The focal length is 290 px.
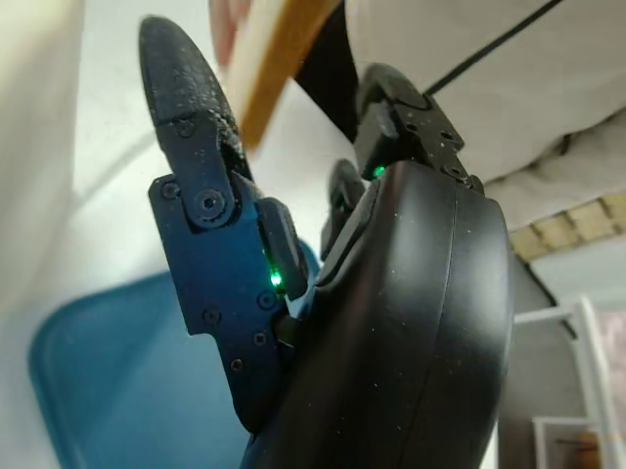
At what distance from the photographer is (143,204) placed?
24.7 centimetres

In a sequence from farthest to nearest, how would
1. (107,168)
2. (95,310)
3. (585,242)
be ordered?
1. (585,242)
2. (107,168)
3. (95,310)

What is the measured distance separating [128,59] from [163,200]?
29.7 cm

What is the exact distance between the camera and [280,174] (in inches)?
14.40

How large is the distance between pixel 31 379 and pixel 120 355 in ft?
0.151

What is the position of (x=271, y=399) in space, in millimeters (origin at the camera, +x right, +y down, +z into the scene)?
(-8, 39, 68)

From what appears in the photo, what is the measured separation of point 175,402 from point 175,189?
19.4 centimetres

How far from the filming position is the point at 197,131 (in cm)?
7.2

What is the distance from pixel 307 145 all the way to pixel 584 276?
9.869ft

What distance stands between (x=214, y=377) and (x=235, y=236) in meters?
0.198

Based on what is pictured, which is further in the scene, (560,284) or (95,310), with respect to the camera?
(560,284)

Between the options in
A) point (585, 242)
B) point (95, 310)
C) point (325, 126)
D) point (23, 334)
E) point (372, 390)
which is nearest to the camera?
point (372, 390)

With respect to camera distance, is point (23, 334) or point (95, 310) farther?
point (95, 310)

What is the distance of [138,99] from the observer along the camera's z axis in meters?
0.272

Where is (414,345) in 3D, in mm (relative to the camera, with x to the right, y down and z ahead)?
(20, 22, 55)

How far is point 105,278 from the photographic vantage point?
0.690 ft

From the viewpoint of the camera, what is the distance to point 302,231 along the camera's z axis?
353mm

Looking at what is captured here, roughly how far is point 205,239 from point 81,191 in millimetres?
210

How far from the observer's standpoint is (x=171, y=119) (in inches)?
2.87

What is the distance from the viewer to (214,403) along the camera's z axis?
21.8cm

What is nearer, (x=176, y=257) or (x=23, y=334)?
(x=176, y=257)

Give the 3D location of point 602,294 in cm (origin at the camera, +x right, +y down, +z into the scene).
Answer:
(242.2, 52.1, 234.4)

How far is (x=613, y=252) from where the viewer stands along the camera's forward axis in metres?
2.166
